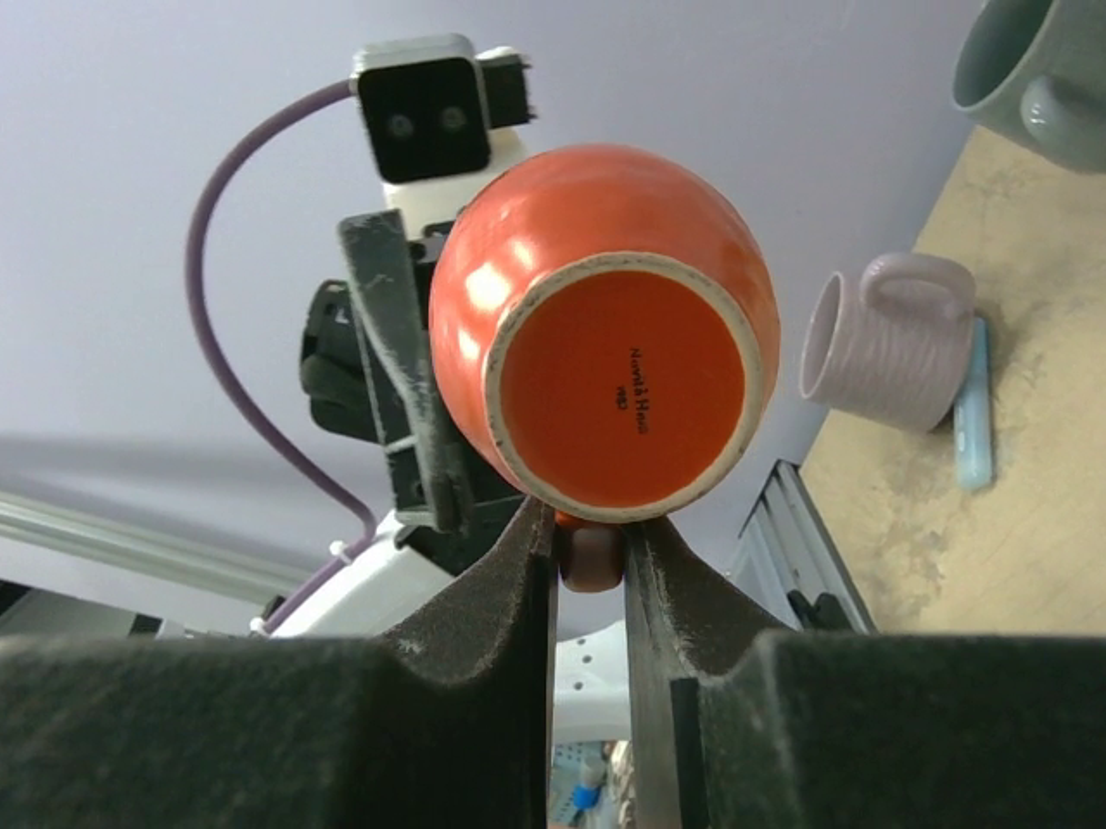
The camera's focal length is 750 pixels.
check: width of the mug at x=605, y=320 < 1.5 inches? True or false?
False
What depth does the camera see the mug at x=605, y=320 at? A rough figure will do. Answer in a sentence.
Relative to the camera, the mug at x=605, y=320 sits at a depth of 10 centimeters.
